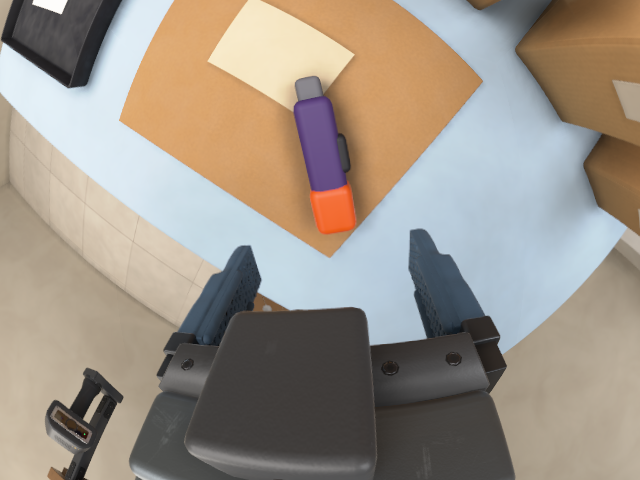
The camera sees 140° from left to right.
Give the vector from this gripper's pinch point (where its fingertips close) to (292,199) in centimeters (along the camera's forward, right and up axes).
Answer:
(25.5, -5.0, 7.5)

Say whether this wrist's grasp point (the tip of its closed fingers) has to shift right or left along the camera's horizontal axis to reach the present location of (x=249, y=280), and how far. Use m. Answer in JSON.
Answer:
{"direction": "left", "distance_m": 0.048}

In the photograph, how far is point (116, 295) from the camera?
5.215ft

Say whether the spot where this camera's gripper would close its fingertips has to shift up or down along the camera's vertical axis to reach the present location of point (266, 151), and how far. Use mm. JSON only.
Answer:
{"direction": "up", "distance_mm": 144}

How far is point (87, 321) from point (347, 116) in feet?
6.82

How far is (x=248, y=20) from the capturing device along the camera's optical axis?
271 millimetres

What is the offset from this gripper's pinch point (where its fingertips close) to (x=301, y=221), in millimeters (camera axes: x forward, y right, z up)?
(274, -37, 41)

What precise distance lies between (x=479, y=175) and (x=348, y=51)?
0.933ft

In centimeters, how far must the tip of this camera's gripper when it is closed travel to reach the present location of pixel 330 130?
21.5

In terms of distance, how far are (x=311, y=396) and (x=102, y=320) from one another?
2143mm

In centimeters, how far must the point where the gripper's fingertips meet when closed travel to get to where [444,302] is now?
8.0

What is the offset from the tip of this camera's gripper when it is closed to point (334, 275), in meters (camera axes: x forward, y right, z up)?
(0.331, 0.021, -0.056)

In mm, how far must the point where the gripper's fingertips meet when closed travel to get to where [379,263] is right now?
330

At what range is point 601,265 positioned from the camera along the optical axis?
121.2 cm

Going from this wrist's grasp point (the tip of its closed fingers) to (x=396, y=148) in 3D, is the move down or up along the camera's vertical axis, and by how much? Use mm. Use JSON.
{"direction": "up", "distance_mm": 146}

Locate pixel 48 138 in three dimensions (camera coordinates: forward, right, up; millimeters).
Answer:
(356, -666, 249)

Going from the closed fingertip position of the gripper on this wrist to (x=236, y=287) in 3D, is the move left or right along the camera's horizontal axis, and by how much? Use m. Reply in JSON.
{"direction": "left", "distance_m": 0.048}

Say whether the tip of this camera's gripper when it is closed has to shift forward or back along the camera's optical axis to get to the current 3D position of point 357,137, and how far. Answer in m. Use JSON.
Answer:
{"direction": "forward", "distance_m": 0.201}

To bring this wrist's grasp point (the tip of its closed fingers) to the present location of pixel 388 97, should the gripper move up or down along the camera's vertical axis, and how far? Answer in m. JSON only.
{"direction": "up", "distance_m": 0.212}

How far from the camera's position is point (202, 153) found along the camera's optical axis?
0.38 meters
